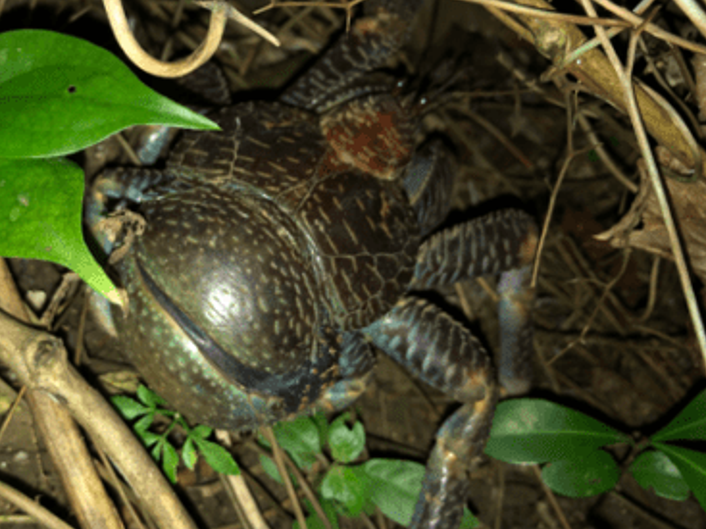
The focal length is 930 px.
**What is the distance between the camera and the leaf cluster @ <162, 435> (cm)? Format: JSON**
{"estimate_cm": 44.1}

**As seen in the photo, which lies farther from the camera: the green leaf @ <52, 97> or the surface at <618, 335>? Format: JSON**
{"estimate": "surface at <618, 335>"}

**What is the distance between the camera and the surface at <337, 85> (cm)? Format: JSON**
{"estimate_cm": 50.4}

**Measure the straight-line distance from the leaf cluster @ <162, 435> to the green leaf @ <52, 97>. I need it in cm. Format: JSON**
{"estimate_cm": 18.5}

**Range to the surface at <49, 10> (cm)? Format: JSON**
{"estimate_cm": 49.6}

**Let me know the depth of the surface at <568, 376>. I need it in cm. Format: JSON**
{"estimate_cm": 54.3}

